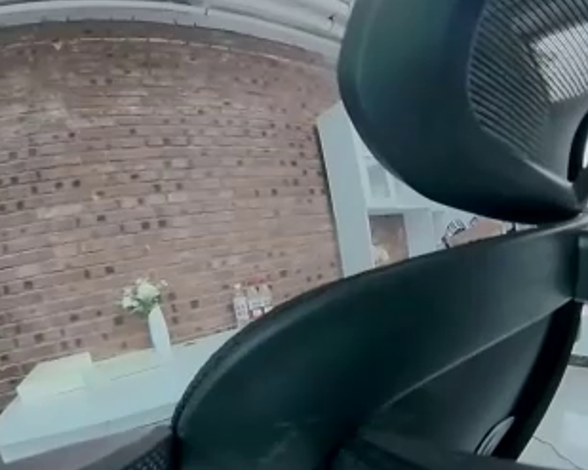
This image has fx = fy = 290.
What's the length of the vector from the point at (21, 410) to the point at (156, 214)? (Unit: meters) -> Roughly 0.995 m
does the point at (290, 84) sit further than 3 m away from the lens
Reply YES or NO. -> NO
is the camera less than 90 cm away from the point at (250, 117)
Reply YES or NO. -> NO
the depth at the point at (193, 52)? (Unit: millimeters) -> Roughly 1534 mm
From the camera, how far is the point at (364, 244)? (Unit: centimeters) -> Roughly 167.3 cm
